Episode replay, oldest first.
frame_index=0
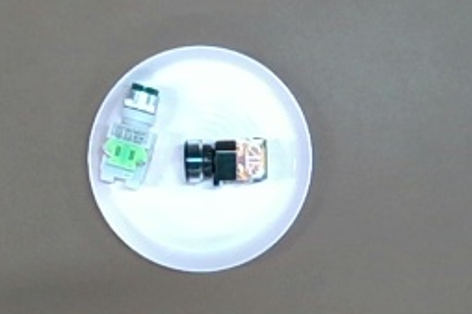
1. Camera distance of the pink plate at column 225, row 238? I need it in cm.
61.5 centimeters
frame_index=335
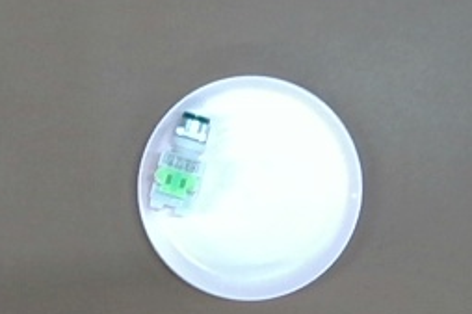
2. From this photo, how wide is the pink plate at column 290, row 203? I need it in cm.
18.7 centimeters
